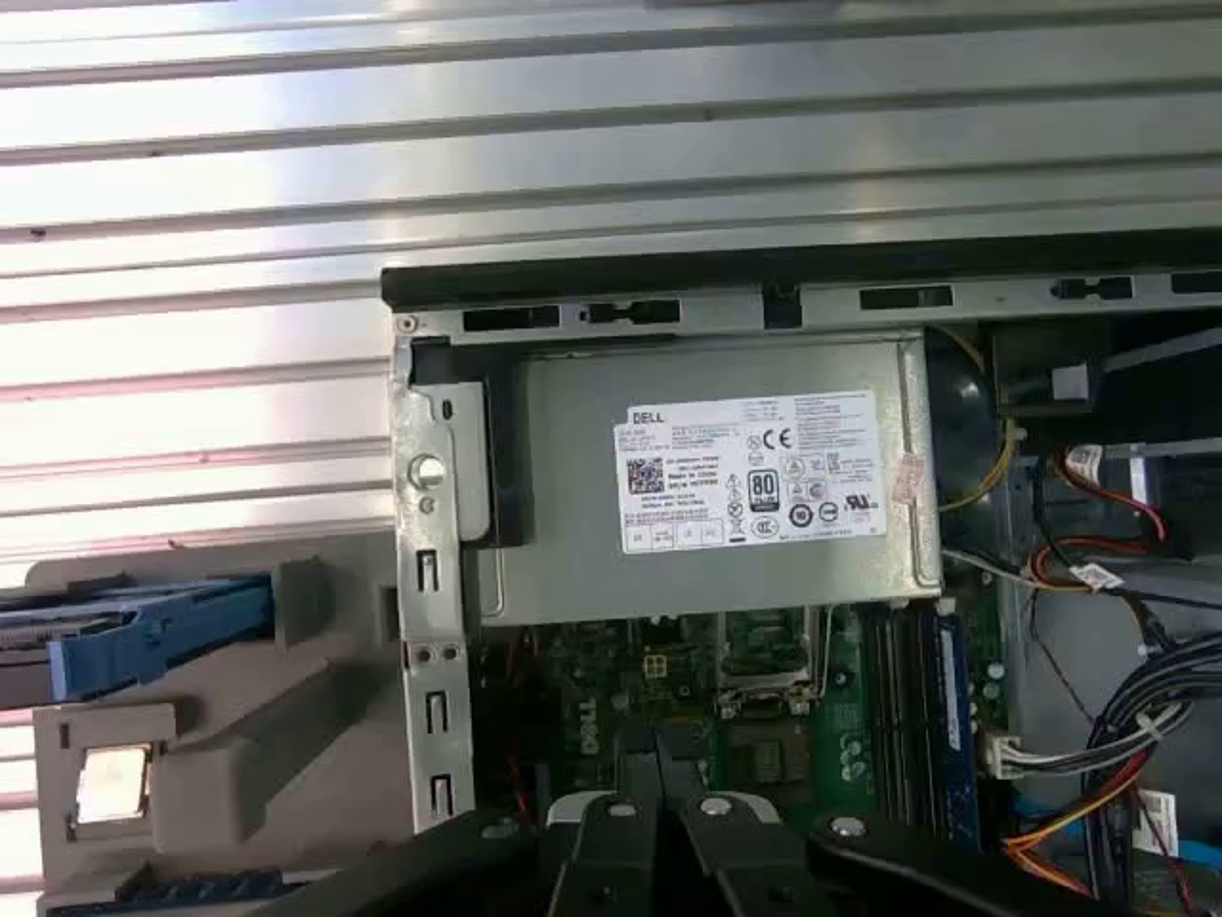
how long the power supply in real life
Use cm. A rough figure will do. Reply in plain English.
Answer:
Roughly 12 centimeters.
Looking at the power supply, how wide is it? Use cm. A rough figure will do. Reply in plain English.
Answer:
About 8 centimeters across.
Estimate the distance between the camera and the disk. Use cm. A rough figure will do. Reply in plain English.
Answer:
25 centimeters.
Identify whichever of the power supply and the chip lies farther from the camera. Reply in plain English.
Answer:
The farther one is the chip.
